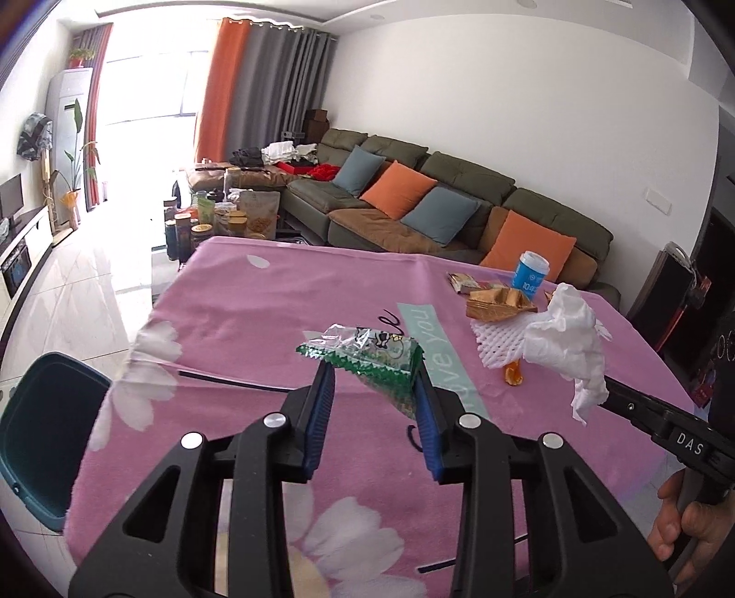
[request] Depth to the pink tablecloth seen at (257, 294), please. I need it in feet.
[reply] about 1 foot
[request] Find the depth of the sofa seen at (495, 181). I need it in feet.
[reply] about 5 feet
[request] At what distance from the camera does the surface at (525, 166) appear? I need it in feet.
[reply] about 5 feet
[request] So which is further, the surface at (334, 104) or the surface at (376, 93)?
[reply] the surface at (334, 104)
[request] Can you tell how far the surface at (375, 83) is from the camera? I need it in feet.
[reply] about 8 feet
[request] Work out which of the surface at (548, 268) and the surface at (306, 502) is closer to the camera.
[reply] the surface at (306, 502)
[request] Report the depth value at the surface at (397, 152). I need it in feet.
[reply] about 7 feet
